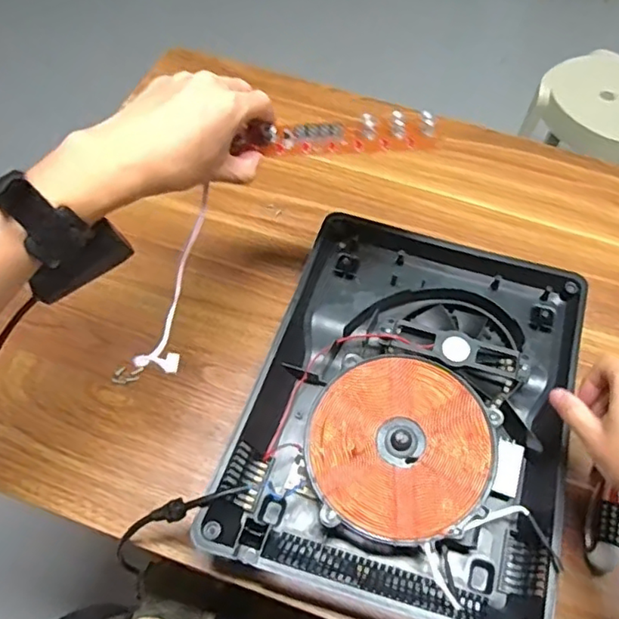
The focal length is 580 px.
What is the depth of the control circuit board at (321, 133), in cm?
48.6
